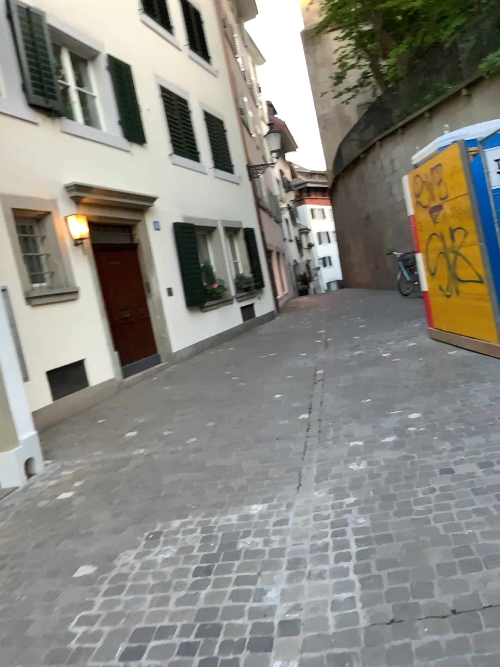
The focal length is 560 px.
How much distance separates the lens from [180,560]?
2.78 metres

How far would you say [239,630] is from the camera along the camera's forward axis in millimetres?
2160

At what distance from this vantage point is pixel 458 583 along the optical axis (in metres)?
2.13

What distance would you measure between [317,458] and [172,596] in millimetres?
1600

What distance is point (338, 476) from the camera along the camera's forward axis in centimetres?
342

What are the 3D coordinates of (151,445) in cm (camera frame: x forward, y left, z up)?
(482, 84, -103)

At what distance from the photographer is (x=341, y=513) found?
2932 mm

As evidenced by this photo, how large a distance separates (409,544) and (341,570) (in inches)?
13.0

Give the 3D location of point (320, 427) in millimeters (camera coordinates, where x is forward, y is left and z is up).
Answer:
(4516, -580, -818)

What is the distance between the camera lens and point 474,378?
492 cm

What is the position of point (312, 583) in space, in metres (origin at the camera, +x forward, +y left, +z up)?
(2.36, -0.27, -1.09)

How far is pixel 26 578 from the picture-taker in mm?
2877

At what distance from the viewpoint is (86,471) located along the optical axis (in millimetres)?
4402

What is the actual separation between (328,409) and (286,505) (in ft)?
6.26

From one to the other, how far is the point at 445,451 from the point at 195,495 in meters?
1.59

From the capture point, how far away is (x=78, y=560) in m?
2.97
